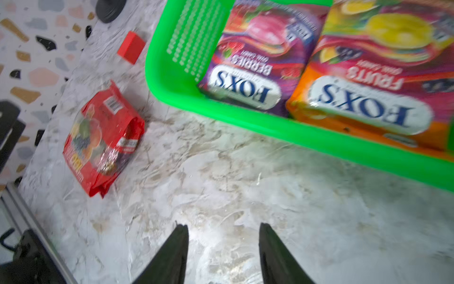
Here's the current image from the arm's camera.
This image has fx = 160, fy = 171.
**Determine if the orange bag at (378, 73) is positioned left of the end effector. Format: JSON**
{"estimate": false}

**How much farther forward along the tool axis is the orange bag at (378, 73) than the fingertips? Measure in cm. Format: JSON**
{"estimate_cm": 10.5}

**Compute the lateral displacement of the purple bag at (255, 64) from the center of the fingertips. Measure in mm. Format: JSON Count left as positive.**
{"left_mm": -37}

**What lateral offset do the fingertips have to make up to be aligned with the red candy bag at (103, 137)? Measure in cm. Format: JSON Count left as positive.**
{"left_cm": 21.9}

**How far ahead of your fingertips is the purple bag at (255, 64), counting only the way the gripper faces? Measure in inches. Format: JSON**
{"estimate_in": 6.1}

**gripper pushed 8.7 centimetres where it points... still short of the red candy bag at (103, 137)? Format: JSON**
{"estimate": true}

